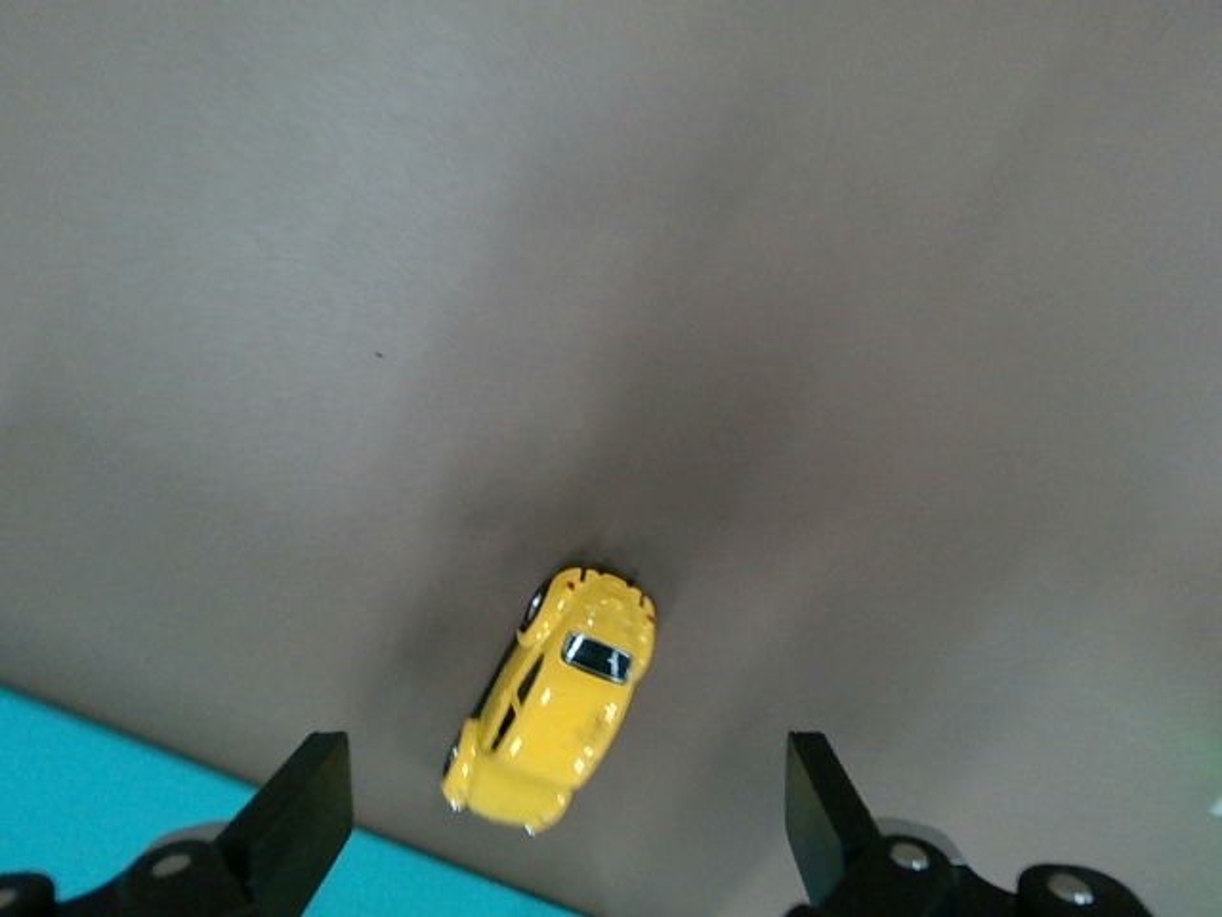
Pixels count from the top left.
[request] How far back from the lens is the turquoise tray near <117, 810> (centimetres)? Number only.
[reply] 22.7
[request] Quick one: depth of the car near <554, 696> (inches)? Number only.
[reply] 10.0
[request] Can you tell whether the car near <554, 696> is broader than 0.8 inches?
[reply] yes
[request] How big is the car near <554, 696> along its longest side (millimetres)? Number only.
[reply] 103
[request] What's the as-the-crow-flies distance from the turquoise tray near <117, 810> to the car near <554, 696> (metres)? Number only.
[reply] 0.139
